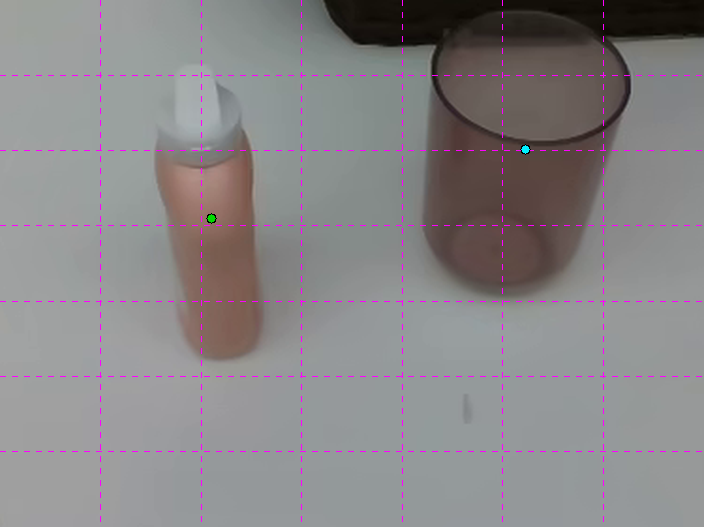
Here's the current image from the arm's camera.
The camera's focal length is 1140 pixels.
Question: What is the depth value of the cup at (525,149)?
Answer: 382 mm

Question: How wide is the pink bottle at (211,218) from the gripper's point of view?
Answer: 29 mm

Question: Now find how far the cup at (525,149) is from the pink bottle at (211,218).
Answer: 107 mm

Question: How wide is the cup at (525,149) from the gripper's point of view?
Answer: 65 mm

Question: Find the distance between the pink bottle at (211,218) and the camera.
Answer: 380 mm

